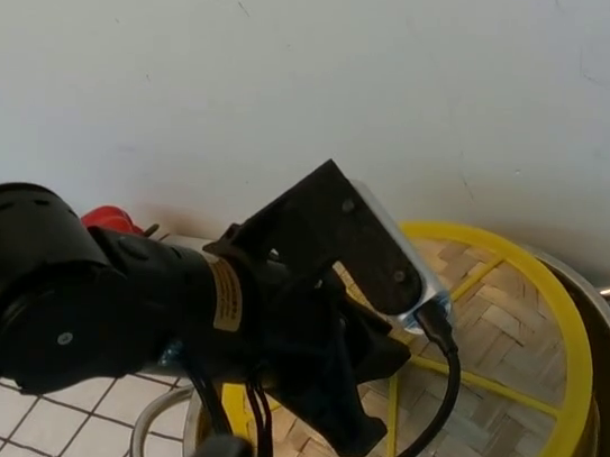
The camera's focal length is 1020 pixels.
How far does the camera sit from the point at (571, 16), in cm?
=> approx. 56 centimetres
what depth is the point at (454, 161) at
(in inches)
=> approx. 27 inches
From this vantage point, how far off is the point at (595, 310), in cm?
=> approx. 62 centimetres
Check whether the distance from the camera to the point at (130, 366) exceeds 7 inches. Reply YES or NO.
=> YES
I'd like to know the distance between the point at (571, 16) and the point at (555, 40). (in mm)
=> approx. 20 millimetres
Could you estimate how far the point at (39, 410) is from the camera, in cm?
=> approx. 79 centimetres
